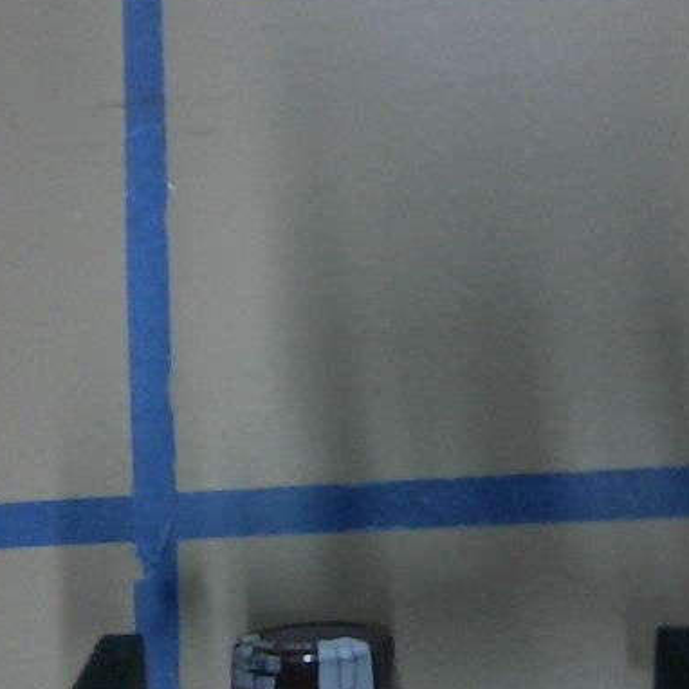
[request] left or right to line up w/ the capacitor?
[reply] left
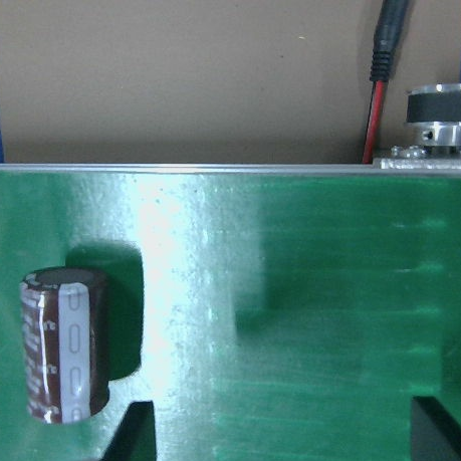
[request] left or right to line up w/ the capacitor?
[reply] left
